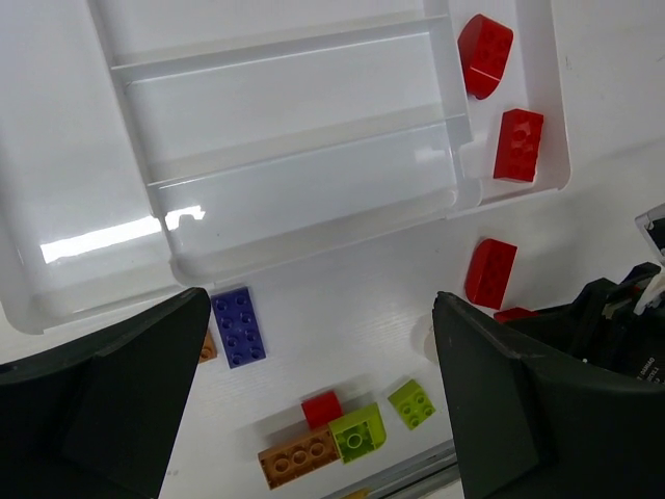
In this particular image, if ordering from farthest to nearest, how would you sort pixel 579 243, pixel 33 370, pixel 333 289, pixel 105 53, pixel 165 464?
1. pixel 579 243
2. pixel 333 289
3. pixel 105 53
4. pixel 165 464
5. pixel 33 370

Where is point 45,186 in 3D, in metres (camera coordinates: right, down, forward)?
(-0.211, -0.049, 0.297)

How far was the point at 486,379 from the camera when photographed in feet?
0.313

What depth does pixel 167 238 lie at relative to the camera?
12.68 inches

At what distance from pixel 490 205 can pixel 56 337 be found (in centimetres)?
36.9

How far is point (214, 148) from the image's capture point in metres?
0.323

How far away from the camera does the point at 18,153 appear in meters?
0.290

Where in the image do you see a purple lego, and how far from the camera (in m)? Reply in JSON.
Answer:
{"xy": [238, 326], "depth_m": 0.341}

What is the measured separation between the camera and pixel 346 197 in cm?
35.7

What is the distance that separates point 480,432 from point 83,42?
0.350 meters

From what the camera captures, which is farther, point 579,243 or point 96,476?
point 579,243

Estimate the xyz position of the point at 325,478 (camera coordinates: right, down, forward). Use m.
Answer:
(-0.007, 0.216, 0.388)

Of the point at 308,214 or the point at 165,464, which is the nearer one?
the point at 165,464

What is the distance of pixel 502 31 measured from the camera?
0.340 m

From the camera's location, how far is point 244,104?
0.325 m

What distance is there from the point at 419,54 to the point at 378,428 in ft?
1.083

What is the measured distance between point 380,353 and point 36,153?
324 millimetres

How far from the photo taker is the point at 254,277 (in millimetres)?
347
